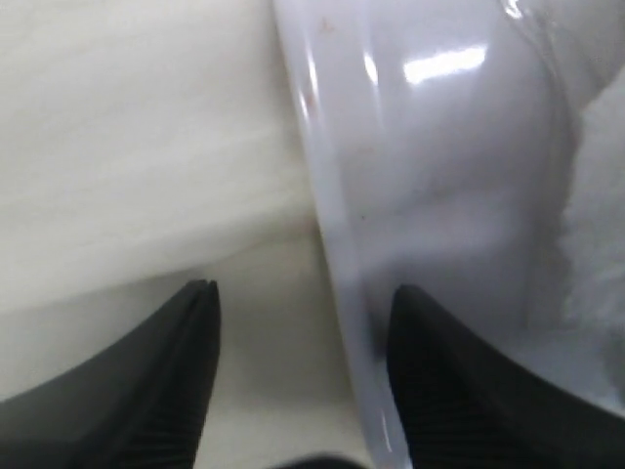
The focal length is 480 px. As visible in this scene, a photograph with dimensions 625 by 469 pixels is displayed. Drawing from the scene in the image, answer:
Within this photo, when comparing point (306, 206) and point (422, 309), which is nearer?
point (422, 309)

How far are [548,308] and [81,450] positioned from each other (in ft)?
0.386

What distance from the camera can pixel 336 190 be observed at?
0.124 meters

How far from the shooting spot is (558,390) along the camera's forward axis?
0.247 ft

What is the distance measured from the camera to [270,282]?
13.1 centimetres

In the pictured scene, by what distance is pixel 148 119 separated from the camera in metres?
0.121

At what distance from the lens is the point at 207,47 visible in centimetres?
11.6

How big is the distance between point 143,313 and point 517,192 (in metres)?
0.105

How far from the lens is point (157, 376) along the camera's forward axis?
0.248 feet

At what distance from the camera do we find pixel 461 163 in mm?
121

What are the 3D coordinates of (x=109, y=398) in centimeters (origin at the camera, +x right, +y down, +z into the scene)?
(-2.7, 2.5, 6.5)

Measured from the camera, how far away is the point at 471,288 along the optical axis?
12.9cm

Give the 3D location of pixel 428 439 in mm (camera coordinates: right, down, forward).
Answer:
(22, 43, 92)

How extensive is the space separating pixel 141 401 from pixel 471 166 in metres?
0.092

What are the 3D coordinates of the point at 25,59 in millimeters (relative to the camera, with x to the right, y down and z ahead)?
(-69, -37, 118)

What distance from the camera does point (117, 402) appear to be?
6.4 centimetres

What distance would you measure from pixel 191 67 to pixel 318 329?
0.076 m

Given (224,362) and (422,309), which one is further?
(224,362)

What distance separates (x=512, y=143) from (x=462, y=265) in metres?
0.033

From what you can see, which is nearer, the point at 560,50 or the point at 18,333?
the point at 560,50

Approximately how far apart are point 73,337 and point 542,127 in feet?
0.447
